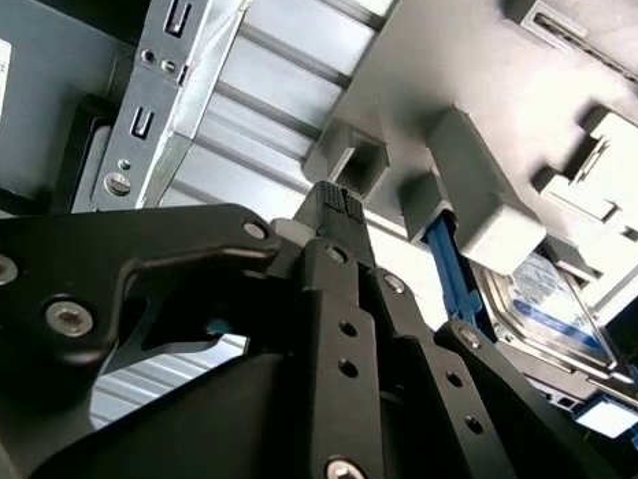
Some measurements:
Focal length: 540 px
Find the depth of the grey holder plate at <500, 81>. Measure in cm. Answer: 34.3 cm
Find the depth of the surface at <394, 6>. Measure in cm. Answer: 32.3 cm
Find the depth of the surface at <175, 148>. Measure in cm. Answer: 33.8 cm
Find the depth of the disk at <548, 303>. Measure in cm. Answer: 31.3 cm
